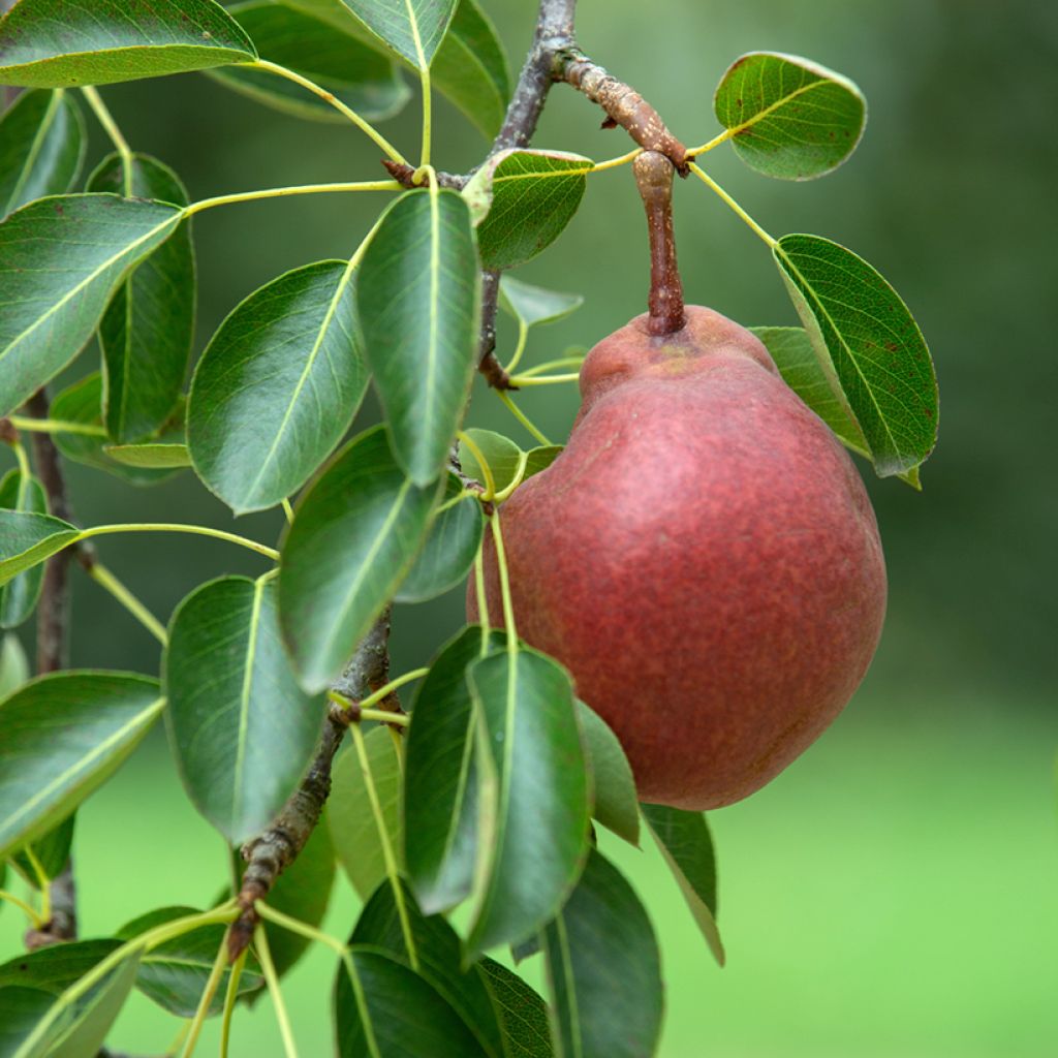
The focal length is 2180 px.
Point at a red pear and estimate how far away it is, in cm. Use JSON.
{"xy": [696, 560], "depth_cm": 38.8}
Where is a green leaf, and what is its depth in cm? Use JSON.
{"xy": [526, 796], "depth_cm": 36.2}
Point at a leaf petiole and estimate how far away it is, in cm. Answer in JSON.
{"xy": [385, 846], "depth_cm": 43.3}
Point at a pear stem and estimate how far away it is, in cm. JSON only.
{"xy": [661, 244], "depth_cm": 42.8}
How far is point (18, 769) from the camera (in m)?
0.389
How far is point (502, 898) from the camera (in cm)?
35.4
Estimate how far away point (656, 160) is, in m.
0.420
